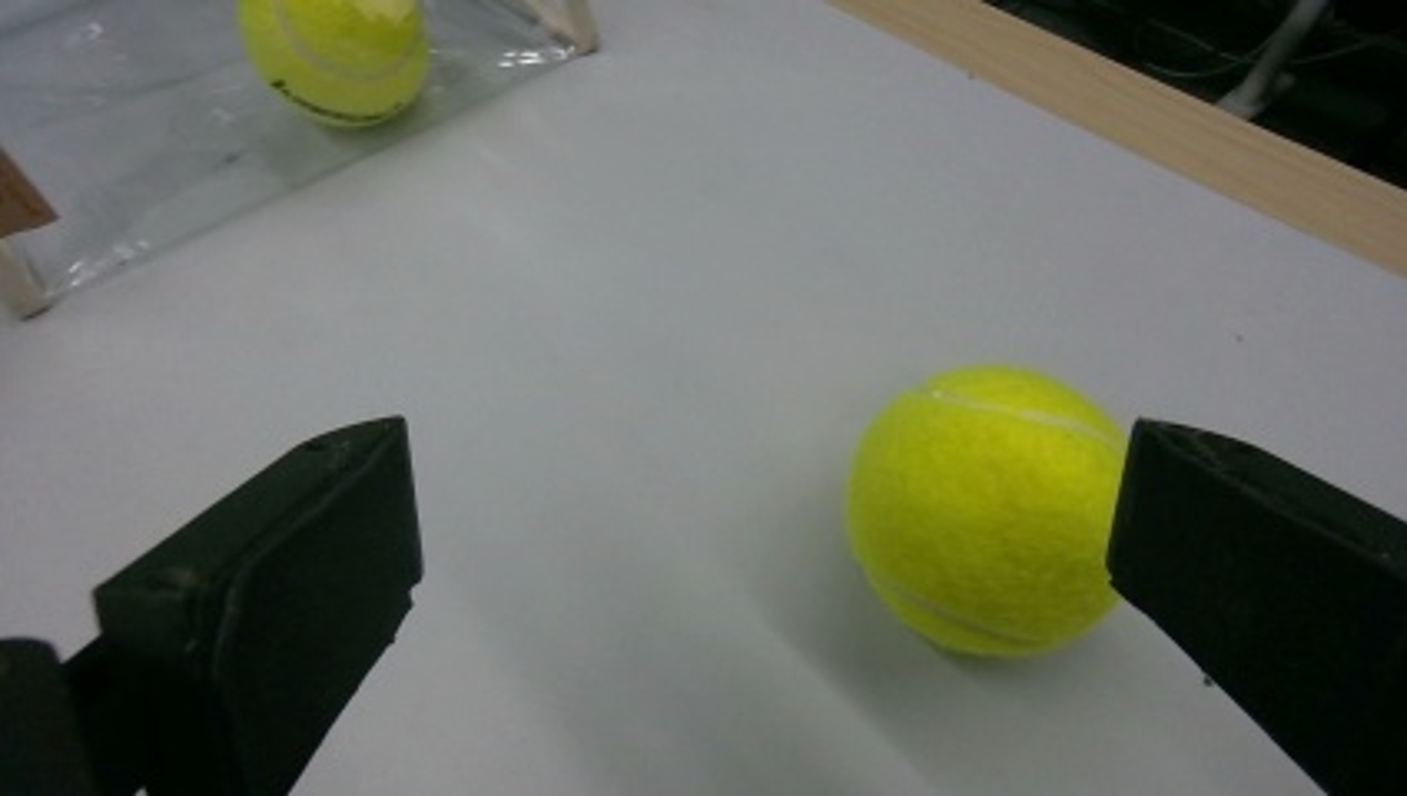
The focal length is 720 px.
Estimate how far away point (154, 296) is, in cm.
25.3
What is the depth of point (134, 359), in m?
0.238
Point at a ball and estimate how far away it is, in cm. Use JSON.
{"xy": [990, 505], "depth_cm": 14.1}
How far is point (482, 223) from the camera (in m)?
0.274
